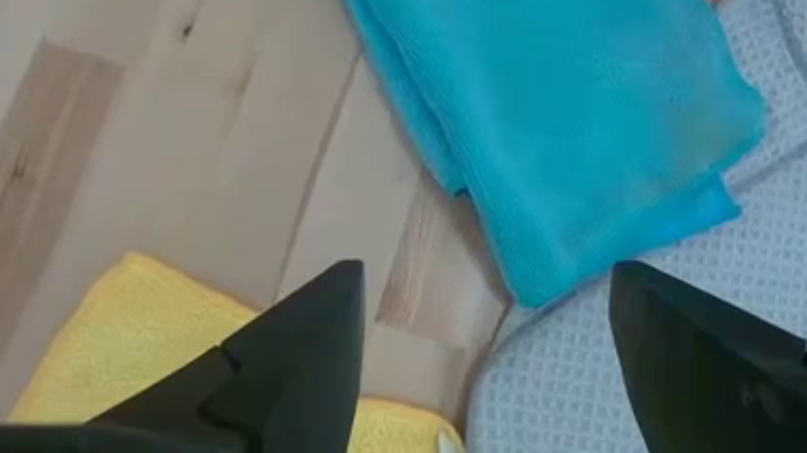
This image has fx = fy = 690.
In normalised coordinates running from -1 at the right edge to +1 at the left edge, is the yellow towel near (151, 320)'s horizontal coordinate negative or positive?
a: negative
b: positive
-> b: positive
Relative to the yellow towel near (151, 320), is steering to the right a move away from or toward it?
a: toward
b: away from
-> b: away from
